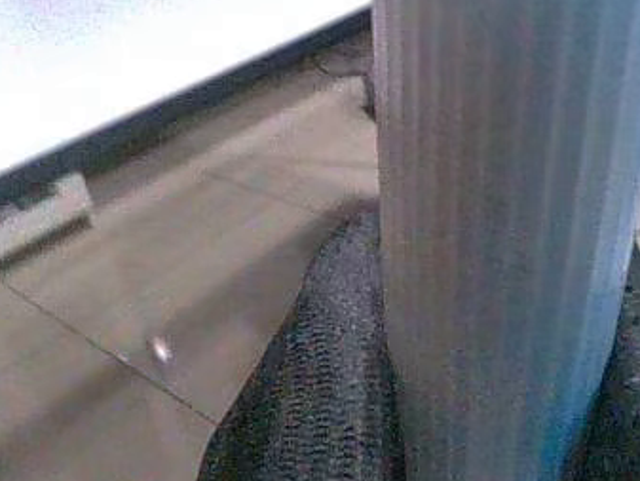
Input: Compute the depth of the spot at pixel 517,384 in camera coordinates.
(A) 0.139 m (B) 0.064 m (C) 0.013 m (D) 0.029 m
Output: B
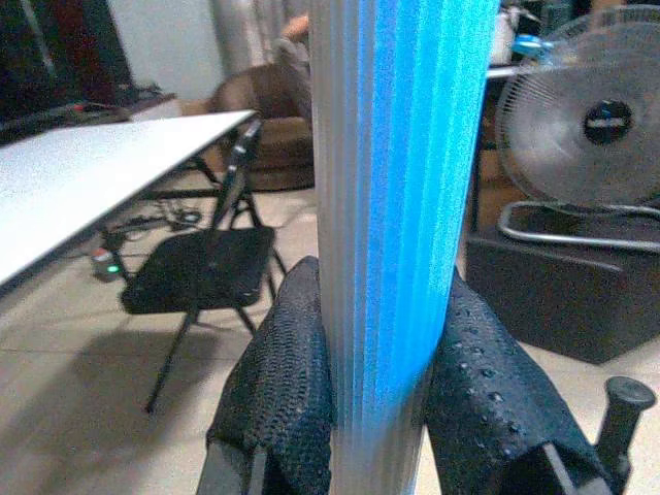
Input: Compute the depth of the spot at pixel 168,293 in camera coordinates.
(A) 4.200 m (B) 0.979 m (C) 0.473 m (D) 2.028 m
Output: B
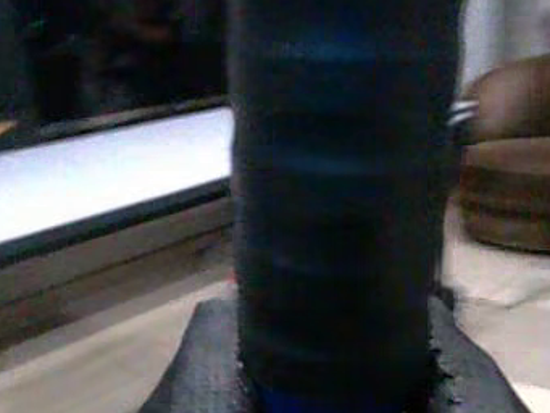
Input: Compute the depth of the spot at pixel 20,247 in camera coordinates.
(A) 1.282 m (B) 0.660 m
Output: B
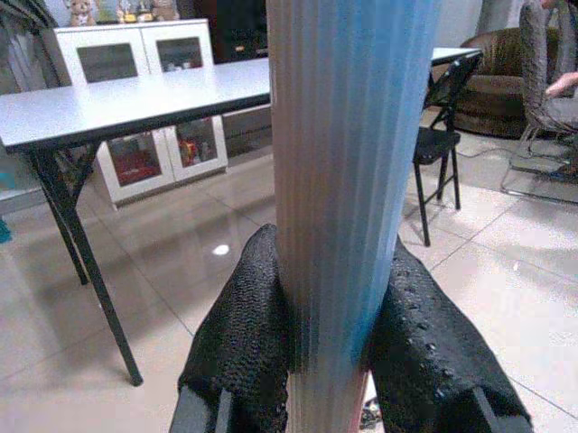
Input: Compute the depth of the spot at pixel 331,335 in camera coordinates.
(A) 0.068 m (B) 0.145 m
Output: A
